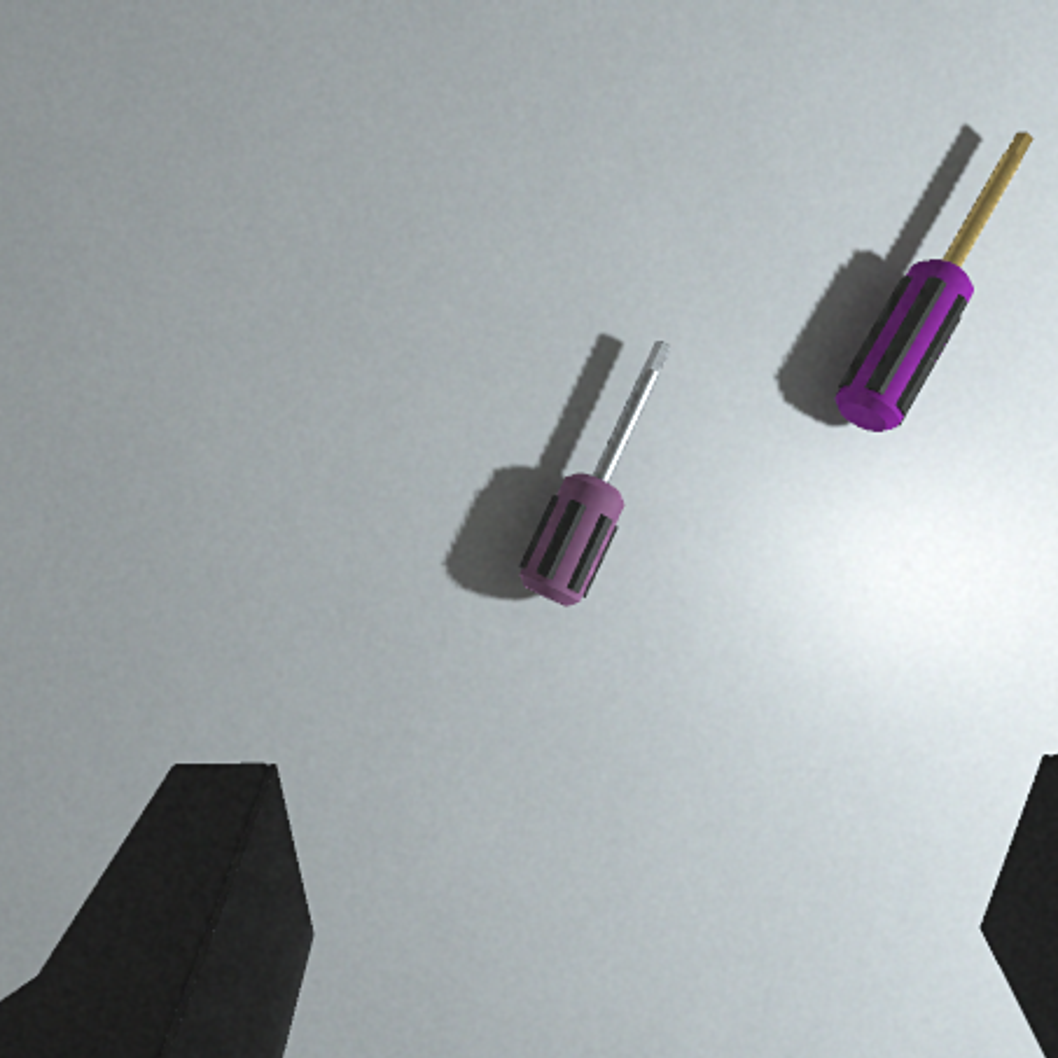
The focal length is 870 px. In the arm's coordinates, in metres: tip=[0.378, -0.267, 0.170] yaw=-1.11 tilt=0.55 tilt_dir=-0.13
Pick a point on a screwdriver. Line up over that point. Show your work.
Screwdriver: at (587, 510)
Spot straight below the gripper: (375, 605)
Gap right in the image ~ 0.062 m
Gap up in the image ~ 0.028 m
Image right, in the arm's axes = (cos(yaw), sin(yaw)) = (cos(-1.11), sin(-1.11)) = (0.445, -0.896)
Image up, in the arm's axes = (-sin(yaw), cos(yaw)) = (0.896, 0.445)
Move = gap right * image right + gap up * image up = 0.062 * (0.445, -0.896) + 0.028 * (0.896, 0.445) = (0.053, -0.043) m
Target = tip + move = (0.378, -0.267) + (0.053, -0.043) = (0.431, -0.310) m
Distance to move = sqrt(0.053**2 + (-0.043)**2) = 0.068 m
Lined up to begin with (within 0.02 m)? 0.068 >= 0.02, so no
